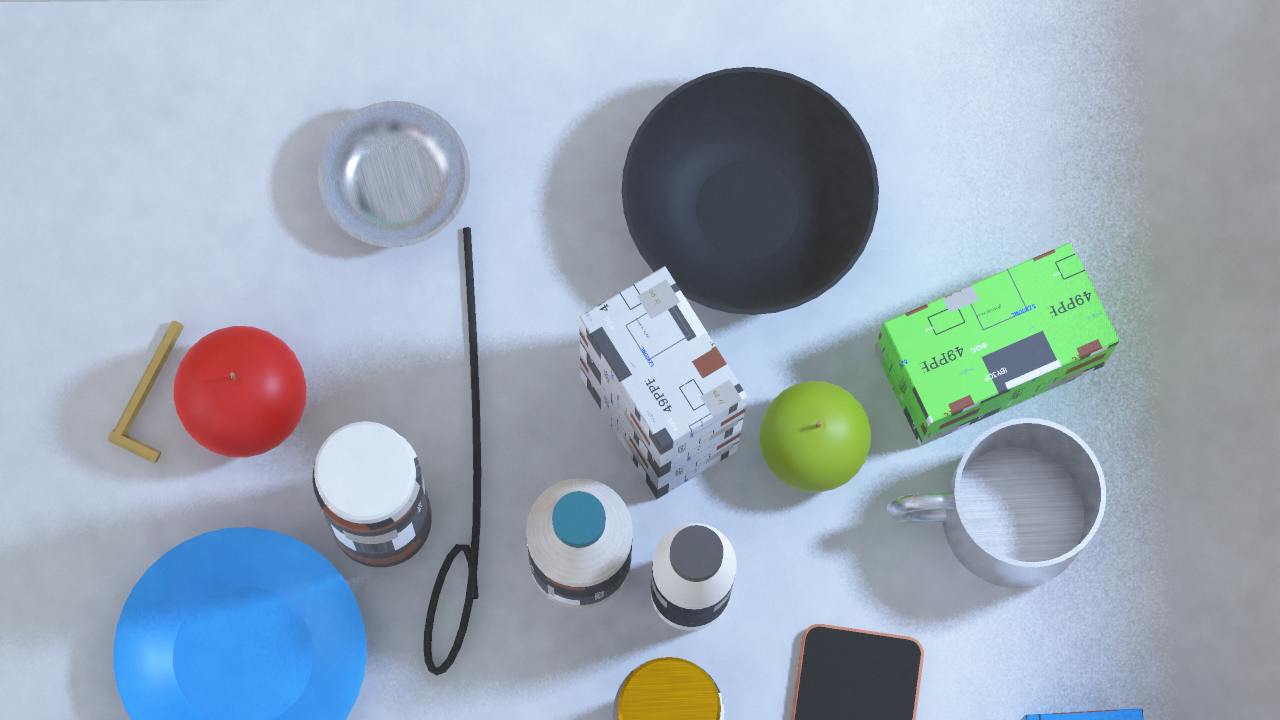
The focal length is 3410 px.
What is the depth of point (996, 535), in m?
2.040
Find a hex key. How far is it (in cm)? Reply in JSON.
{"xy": [140, 396], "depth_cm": 205.0}
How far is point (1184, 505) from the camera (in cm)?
204.9
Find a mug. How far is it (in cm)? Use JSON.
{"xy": [1016, 503], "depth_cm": 204.4}
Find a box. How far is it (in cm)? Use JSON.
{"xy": [995, 343], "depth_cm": 199.9}
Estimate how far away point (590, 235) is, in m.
2.083
